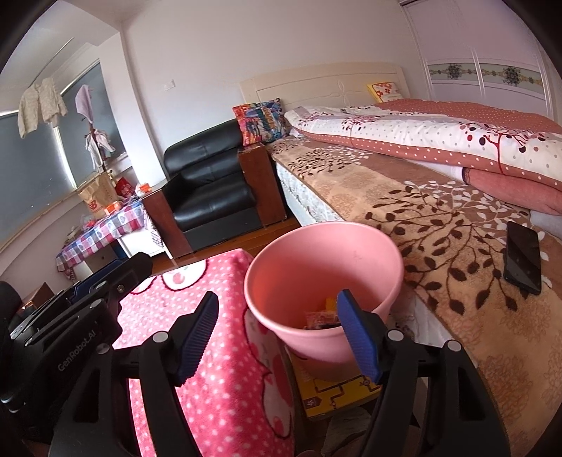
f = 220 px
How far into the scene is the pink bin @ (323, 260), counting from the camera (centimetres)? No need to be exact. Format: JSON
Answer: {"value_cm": 40}
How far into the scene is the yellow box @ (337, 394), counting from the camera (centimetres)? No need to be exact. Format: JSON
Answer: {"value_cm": 32}
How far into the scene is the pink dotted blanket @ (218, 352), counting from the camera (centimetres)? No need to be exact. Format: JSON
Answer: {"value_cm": 24}
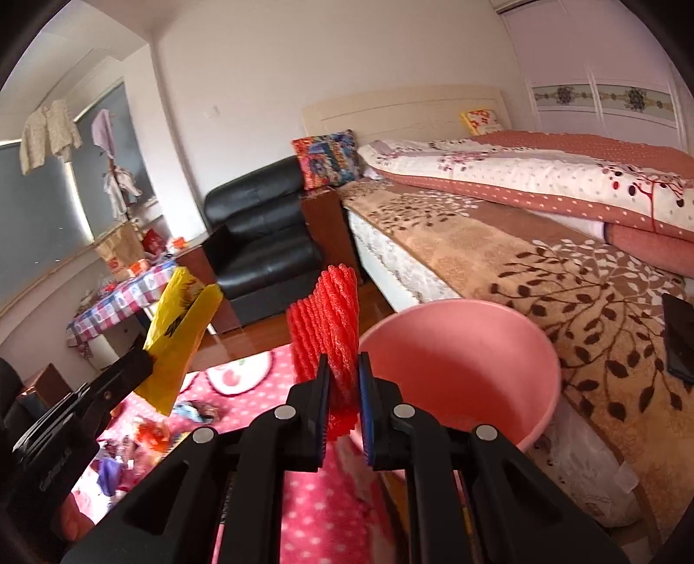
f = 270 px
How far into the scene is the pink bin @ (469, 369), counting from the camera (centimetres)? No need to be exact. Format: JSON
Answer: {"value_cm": 34}
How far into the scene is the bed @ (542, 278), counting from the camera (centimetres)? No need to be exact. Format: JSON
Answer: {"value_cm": 31}
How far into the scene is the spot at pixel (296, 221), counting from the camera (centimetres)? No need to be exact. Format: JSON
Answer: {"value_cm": 160}
